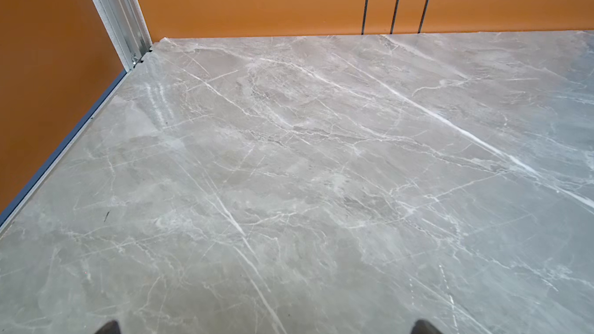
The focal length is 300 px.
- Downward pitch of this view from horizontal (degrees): 46
